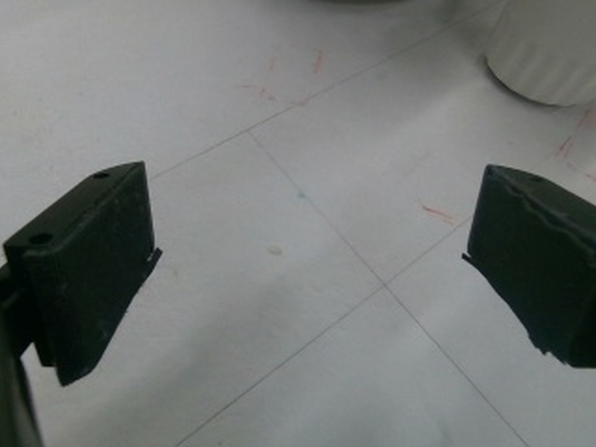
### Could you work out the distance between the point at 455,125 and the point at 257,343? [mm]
138 mm.

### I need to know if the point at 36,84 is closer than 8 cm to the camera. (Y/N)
N.

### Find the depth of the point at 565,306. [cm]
7.2 cm.

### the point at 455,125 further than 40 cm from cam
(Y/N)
N.

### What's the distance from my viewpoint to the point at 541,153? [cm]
19.1 cm.

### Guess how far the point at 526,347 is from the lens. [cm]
14.4 cm.

